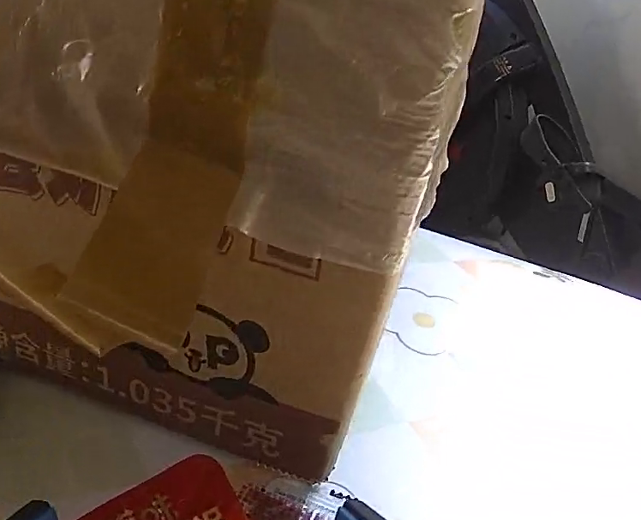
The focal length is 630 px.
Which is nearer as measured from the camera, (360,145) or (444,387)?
(360,145)

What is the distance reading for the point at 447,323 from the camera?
325 mm

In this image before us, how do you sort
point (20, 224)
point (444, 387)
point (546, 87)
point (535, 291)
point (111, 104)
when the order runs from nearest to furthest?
1. point (111, 104)
2. point (20, 224)
3. point (444, 387)
4. point (535, 291)
5. point (546, 87)

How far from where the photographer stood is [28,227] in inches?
7.68

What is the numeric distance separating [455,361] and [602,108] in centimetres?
107.1

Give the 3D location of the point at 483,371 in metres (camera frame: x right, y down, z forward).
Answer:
(0.079, 0.050, 0.297)

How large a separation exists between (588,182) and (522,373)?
0.535m

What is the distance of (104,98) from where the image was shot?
0.533 ft

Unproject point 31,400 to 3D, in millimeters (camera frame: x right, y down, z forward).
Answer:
(-112, 53, 227)

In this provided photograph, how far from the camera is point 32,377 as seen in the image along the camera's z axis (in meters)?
0.237

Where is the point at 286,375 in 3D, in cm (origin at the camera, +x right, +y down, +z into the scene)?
(-1.0, 3.5, 19.5)

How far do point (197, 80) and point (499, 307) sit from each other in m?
0.244

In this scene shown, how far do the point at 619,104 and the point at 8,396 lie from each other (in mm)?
1208

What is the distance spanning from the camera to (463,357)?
0.302 metres

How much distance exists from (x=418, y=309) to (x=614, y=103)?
1032 millimetres

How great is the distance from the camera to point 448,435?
0.256m

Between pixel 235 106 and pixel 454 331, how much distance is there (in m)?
0.201

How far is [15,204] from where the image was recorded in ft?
0.628

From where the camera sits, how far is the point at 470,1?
13.5 cm

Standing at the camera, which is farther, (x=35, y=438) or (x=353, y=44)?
(x=35, y=438)

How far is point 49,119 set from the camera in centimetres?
17.0

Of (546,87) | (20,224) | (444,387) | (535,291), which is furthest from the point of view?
(546,87)
